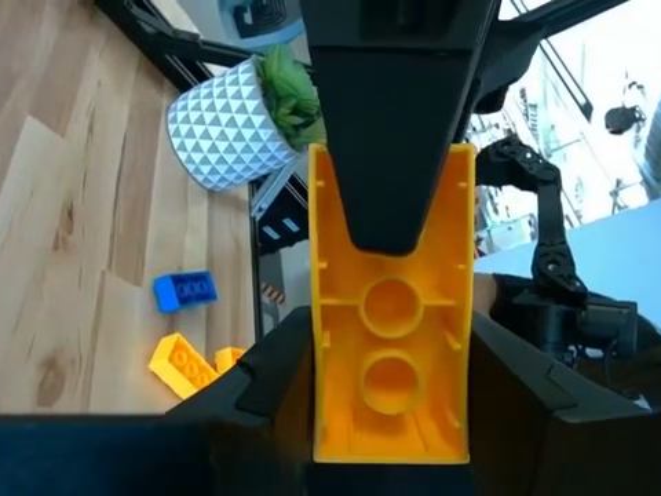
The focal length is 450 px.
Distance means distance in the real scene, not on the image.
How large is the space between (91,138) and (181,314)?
0.598 ft

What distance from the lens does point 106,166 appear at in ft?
1.375

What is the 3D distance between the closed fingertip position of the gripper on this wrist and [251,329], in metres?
0.456

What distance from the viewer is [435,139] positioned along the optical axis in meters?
0.075

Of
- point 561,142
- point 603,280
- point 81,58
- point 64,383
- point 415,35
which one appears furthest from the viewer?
point 561,142

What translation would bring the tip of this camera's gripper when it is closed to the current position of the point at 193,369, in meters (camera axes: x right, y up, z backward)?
(-0.133, -0.087, -0.284)

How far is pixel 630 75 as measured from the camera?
362.5cm

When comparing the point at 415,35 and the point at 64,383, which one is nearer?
the point at 415,35

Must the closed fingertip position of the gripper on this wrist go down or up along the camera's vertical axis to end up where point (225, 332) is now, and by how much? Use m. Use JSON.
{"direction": "down", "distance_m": 0.073}

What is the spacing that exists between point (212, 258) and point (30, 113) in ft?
0.742

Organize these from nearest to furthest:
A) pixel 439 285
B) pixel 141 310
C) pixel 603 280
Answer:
pixel 439 285, pixel 141 310, pixel 603 280

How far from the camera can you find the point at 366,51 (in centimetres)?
7.0

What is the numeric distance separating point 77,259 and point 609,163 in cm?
428.0

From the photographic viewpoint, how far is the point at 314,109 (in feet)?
1.785

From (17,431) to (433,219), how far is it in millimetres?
76

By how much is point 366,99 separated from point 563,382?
5.5 centimetres

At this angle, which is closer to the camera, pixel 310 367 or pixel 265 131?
pixel 310 367

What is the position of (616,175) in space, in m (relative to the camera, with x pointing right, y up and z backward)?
(2.405, 0.608, -3.656)

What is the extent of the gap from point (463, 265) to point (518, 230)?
397.2 centimetres

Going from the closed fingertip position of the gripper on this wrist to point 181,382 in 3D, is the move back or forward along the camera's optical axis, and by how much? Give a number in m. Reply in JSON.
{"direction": "forward", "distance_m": 0.274}

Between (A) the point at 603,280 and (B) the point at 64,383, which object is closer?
(B) the point at 64,383

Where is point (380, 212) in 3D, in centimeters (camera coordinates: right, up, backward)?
(1.0, 0.7, -8.5)

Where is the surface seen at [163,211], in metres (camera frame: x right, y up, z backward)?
(-0.174, 0.038, -0.472)

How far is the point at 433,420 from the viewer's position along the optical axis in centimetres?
9.4

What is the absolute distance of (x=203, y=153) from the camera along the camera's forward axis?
1.724 ft

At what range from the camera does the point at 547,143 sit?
3.975m

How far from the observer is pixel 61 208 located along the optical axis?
355 mm
